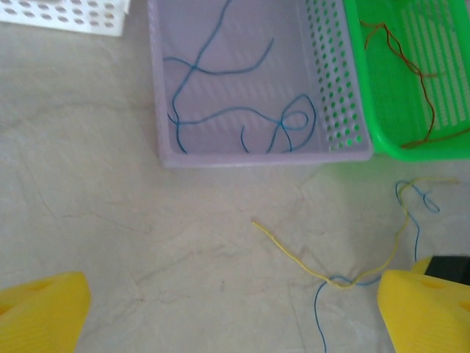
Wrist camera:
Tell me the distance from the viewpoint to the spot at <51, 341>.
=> Around 3.0 in.
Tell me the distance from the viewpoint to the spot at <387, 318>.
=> Around 3.5 in.
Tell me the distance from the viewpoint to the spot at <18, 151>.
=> Around 11.0 in.
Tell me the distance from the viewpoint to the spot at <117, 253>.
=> Around 11.6 in.
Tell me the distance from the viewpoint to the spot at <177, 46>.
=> Around 14.2 in.
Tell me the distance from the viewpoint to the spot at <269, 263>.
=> Around 14.1 in.
